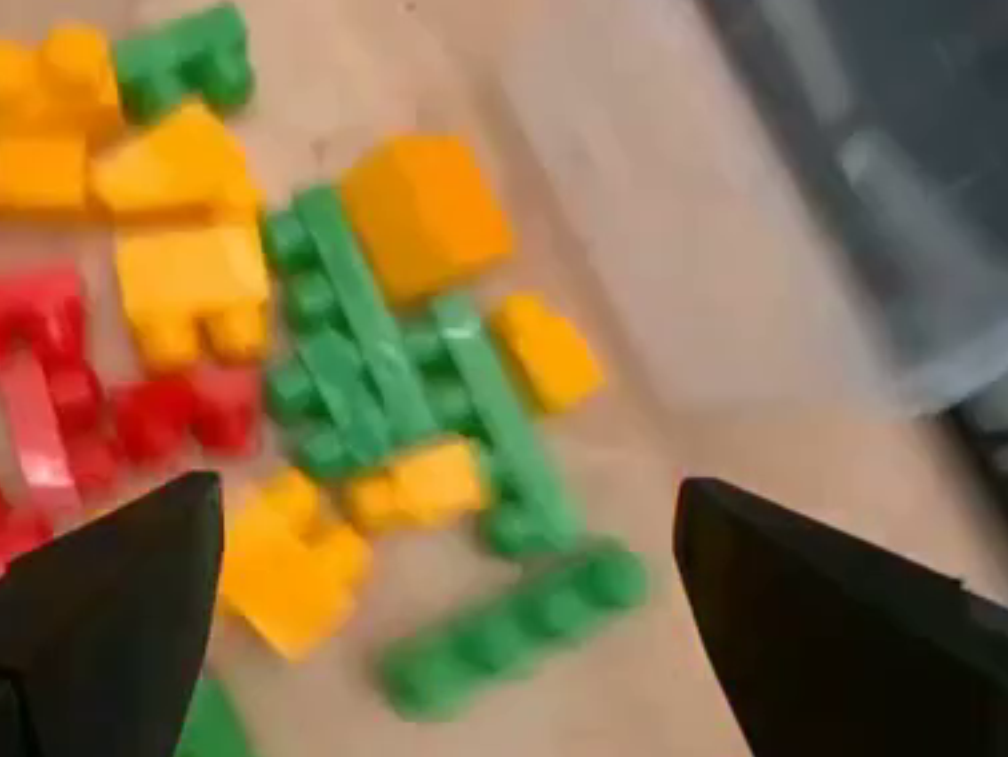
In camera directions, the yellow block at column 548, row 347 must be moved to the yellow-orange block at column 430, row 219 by 56 mm left, 56 mm up and 22 mm back.
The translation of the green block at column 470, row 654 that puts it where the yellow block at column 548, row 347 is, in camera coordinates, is 38 mm right, 134 mm up and 25 mm forward.
